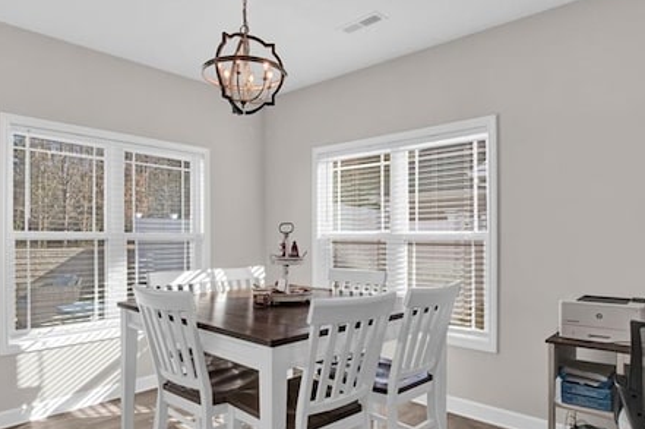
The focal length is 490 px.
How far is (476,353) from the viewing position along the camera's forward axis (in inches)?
138

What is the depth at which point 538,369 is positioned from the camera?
125 inches

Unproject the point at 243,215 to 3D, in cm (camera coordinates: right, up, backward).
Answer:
(-79, -2, -484)

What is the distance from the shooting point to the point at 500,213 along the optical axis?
3437 millimetres

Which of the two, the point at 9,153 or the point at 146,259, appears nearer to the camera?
the point at 9,153

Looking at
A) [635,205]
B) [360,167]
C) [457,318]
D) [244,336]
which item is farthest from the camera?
[360,167]

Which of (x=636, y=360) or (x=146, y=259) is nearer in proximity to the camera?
(x=636, y=360)

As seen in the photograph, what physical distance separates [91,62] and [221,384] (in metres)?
2.80

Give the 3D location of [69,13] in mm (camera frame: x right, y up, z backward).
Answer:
(-1657, 1302, -3209)

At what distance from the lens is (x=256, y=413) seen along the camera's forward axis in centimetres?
198

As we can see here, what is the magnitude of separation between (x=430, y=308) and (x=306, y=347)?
0.68 meters

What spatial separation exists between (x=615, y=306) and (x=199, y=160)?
344 centimetres

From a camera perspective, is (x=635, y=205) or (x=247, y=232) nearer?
(x=635, y=205)

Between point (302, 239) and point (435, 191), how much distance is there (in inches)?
55.4

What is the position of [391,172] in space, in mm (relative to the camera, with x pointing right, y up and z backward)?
(561, 342, -4096)

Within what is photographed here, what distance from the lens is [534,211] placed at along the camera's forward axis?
3.29m

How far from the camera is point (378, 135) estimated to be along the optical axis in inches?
163

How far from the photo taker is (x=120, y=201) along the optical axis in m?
3.94

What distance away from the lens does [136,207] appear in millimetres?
4075

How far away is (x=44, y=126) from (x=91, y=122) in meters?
0.36

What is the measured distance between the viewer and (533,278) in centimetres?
327

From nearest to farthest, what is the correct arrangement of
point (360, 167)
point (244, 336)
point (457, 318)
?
point (244, 336) < point (457, 318) < point (360, 167)

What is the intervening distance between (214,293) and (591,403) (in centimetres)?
229
